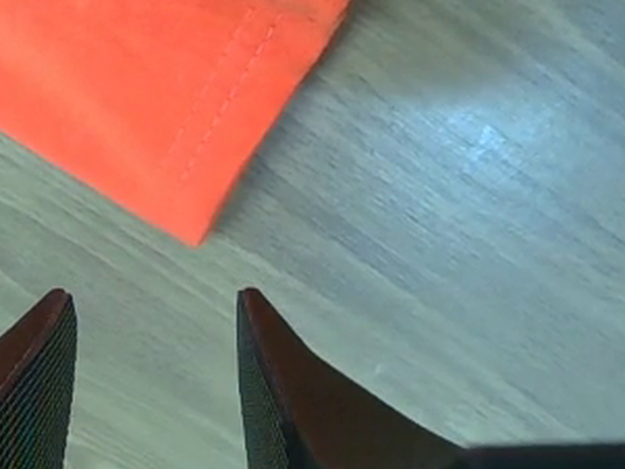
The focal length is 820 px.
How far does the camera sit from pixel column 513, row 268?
The camera is 19.9cm from pixel column 513, row 268.
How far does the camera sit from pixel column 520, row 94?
The camera is 17.6cm from pixel column 520, row 94.
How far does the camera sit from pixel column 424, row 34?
The camera is 17.2cm from pixel column 424, row 34.
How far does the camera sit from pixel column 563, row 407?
The camera is 21.9cm from pixel column 563, row 407.
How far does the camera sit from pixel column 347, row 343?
The camera is 22.2cm from pixel column 347, row 343.
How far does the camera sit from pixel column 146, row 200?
The camera is 20.8cm from pixel column 146, row 200.
